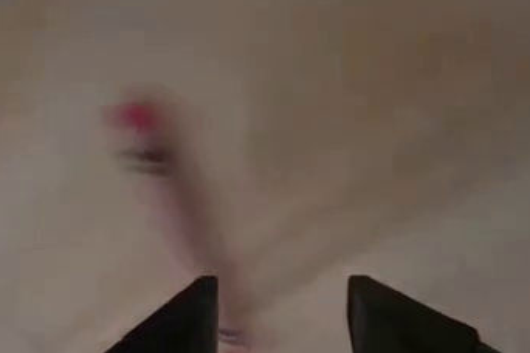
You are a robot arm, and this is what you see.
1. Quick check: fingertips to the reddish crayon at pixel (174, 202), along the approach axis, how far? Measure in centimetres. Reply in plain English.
Counting only the direction the gripper points, the reddish crayon at pixel (174, 202) is ahead of the jaw tips by 2.3 centimetres.
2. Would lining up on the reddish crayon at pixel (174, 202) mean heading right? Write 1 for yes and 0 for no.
0
